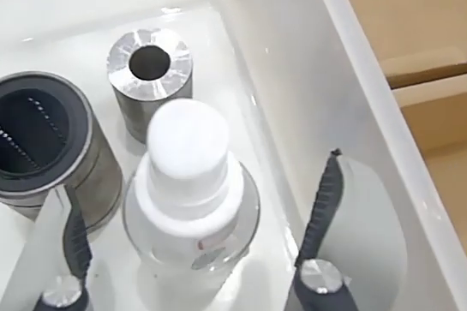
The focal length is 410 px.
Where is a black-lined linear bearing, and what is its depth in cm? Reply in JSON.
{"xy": [35, 150], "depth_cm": 19.1}
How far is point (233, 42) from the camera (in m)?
0.240
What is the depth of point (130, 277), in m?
0.201
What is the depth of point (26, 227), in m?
0.208
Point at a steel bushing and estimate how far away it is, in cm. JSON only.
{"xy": [149, 82], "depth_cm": 17.6}
